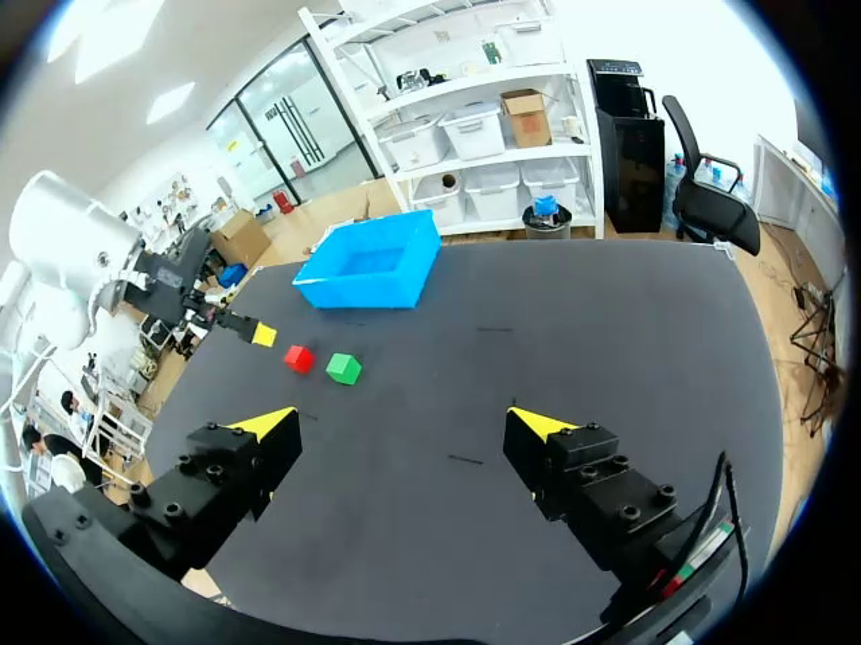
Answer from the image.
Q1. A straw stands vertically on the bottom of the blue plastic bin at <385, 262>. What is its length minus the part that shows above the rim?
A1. 69mm

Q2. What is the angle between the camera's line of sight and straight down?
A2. 45°

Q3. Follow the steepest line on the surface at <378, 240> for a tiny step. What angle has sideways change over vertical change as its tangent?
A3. 7°

